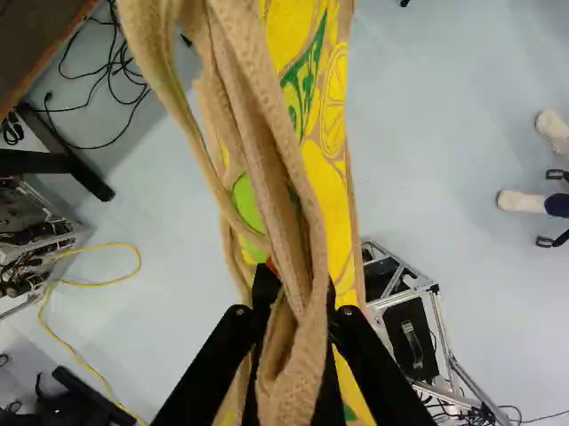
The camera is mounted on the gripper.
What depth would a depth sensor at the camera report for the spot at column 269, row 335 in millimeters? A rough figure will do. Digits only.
109
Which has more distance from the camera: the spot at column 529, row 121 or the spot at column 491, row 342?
spot at column 491, row 342
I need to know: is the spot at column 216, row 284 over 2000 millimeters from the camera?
No.
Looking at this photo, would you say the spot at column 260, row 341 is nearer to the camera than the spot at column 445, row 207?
Yes.
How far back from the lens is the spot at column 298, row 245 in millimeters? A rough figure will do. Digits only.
116
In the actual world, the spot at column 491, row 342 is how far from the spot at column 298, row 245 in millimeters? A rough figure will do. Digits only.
1882
